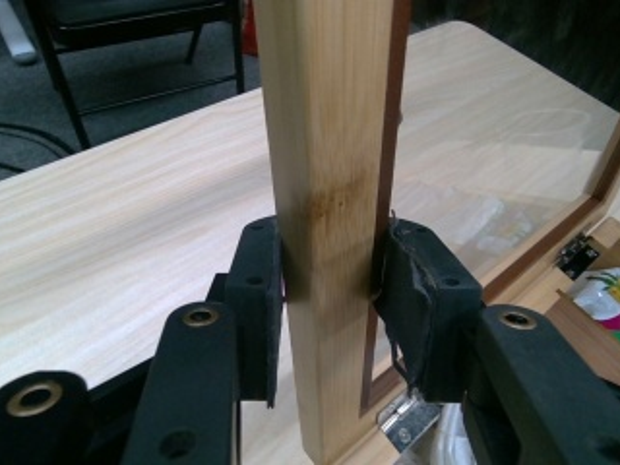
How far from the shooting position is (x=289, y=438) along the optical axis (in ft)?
0.735

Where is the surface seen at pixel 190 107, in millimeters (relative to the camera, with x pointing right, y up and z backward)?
(-372, 390, -1301)

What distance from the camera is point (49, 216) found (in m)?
0.282

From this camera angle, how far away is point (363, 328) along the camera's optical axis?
4.18 inches

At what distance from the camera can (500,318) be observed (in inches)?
2.82

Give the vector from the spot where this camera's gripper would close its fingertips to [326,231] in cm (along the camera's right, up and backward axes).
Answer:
(-0.4, 0.8, 3.1)

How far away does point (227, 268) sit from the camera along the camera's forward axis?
0.279 m

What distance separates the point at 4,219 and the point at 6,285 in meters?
0.053

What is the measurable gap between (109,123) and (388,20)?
4.323ft

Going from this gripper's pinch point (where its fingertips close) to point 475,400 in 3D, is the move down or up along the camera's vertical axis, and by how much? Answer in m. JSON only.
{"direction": "down", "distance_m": 0.022}

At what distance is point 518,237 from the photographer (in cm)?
20.3

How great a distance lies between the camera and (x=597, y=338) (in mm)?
208

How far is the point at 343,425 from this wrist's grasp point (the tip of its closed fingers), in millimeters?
59

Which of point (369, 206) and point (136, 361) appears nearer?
point (369, 206)

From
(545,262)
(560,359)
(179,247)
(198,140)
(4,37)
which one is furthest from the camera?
(4,37)

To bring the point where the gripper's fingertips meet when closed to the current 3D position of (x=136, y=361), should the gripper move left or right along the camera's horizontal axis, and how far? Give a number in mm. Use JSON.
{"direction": "left", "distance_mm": 105}

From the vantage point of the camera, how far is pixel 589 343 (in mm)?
211

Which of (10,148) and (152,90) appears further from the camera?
(152,90)

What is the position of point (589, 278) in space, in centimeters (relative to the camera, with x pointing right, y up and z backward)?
(16.5, -2.7, -25.0)

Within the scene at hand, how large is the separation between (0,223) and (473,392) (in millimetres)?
309

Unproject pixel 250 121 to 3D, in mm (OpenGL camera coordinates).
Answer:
(-52, 99, -371)

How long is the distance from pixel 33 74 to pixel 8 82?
2.92 inches

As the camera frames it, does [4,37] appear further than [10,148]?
Yes

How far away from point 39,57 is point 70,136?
0.396 metres

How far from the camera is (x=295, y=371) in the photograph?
0.117 meters

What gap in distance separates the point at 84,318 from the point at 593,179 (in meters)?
0.300

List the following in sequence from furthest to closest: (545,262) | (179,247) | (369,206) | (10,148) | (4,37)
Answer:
(4,37), (10,148), (179,247), (545,262), (369,206)
